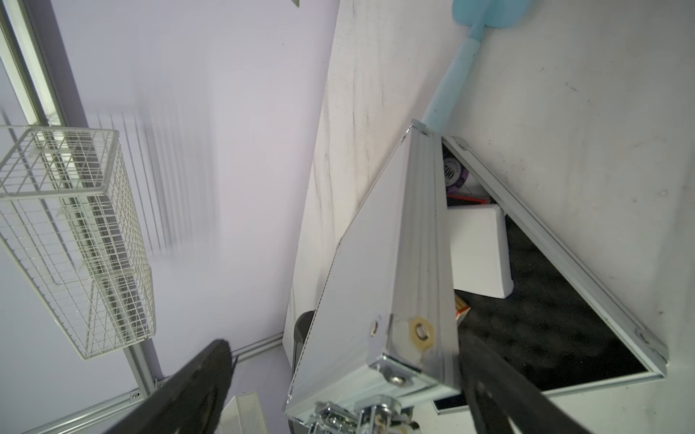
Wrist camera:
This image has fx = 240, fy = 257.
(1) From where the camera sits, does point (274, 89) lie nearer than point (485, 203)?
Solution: no
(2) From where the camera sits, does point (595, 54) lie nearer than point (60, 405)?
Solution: yes
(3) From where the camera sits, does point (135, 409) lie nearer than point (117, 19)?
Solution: yes
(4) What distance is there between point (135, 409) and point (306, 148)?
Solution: approximately 51.4 centimeters
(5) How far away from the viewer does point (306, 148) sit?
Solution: approximately 54.2 centimeters
